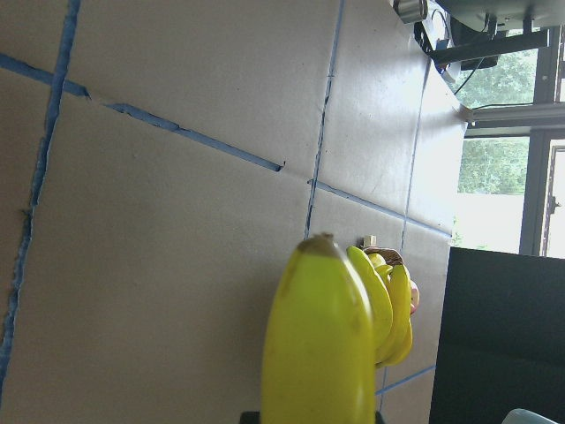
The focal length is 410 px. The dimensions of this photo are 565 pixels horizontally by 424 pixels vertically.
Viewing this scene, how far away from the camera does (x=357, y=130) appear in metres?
0.75

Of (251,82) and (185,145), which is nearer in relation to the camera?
(185,145)

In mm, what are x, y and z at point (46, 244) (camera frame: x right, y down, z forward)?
(-196, 25, 339)

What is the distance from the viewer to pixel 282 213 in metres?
0.59

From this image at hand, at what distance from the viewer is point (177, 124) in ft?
1.42

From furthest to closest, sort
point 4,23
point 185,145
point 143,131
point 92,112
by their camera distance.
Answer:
point 185,145
point 143,131
point 92,112
point 4,23

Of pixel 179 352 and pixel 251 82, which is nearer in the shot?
pixel 179 352

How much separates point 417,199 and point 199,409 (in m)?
0.73

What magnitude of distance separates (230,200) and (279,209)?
9.8cm

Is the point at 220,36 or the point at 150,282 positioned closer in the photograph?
the point at 150,282

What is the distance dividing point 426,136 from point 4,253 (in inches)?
37.58

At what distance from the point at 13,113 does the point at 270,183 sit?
31.5 cm

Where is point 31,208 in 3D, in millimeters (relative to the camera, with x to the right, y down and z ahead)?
(-201, -4, 328)

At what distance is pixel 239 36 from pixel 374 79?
1.216 ft

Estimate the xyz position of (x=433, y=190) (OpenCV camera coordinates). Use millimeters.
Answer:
(407, -65, 1108)

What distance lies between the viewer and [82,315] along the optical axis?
368 mm

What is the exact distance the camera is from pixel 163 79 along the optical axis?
417 mm

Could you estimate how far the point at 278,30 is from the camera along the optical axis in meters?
0.55

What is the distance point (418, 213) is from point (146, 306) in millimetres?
780

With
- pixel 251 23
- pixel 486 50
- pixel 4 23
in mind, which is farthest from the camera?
pixel 486 50

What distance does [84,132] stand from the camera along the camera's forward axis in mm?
357

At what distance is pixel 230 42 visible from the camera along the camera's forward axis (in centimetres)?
48.5

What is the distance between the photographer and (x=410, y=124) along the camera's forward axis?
0.95 meters
